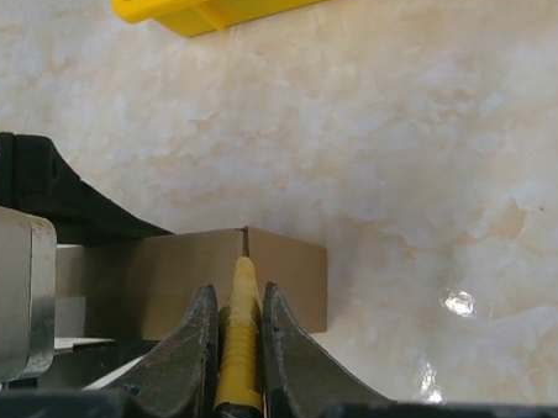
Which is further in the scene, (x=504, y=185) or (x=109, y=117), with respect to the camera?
(x=109, y=117)

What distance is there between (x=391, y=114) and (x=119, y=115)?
23.2 cm

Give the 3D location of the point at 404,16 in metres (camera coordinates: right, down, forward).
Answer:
(0.075, -0.116, 0.300)

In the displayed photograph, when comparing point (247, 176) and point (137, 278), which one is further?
point (247, 176)

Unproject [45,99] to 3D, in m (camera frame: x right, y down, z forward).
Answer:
(-0.226, -0.106, 0.460)

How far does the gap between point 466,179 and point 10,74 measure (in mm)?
463

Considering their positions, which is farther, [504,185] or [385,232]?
[385,232]

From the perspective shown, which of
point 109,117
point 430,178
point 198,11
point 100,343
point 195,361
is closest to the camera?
point 195,361

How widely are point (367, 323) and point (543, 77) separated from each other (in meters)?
0.160

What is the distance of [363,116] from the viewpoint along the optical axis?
29.9 cm

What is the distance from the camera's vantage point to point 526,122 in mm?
256

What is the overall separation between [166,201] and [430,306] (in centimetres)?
20.3

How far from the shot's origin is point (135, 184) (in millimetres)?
380

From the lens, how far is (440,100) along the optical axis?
27.9 cm

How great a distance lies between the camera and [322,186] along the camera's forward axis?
30.3cm

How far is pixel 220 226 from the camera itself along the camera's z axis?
1.096ft

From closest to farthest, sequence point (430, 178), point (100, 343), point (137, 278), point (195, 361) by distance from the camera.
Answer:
point (195, 361) → point (100, 343) → point (137, 278) → point (430, 178)

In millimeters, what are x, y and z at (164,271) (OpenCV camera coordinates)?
(-55, 30, 229)

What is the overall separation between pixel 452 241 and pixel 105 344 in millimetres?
183

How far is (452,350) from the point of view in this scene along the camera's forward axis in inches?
9.82

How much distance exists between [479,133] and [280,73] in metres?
0.137

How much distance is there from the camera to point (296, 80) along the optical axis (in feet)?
1.074

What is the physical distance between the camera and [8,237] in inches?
4.33
